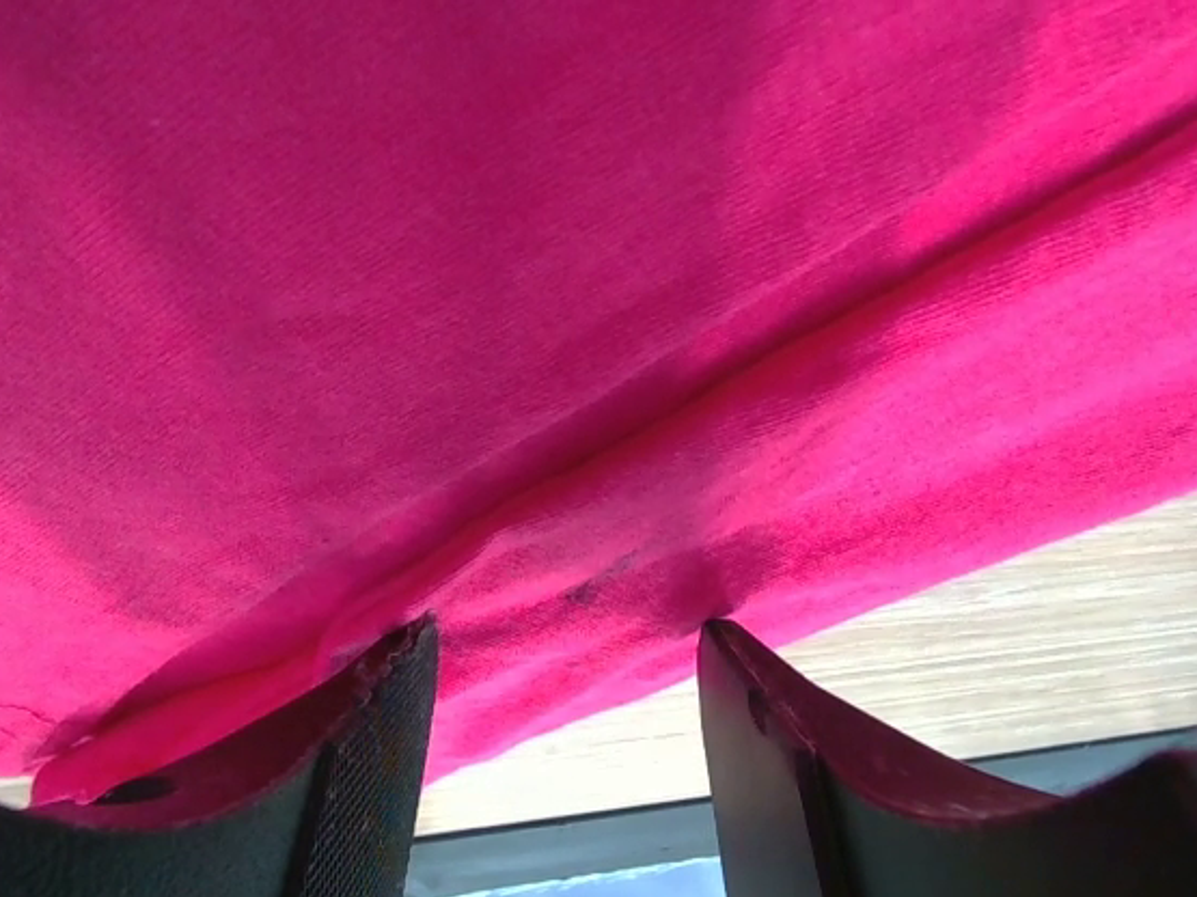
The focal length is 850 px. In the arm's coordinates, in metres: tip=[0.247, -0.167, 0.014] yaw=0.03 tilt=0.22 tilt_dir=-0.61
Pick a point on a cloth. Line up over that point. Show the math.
Cloth: at (576, 328)
Going straight down, the gripper lands at: (572, 625)
Error right in the image: about 0.001 m
Error up in the image: about 0.070 m
Image right, in the arm's axes = (cos(yaw), sin(yaw)) = (cos(0.03), sin(0.03)) = (1.000, 0.030)
Image up, in the arm's axes = (-sin(yaw), cos(yaw)) = (-0.030, 1.000)
Move = error right * image right + error up * image up = 0.001 * (1.000, 0.030) + 0.070 * (-0.030, 1.000) = (-0.001, 0.070) m
Goal = tip + move = (0.247, -0.167) + (-0.001, 0.070) = (0.246, -0.097) m
Distance to move = sqrt((-0.001)^2 + 0.070^2) = 0.070 m
Lined up before the move (within 0.02 m)? 0.070 >= 0.02, so no
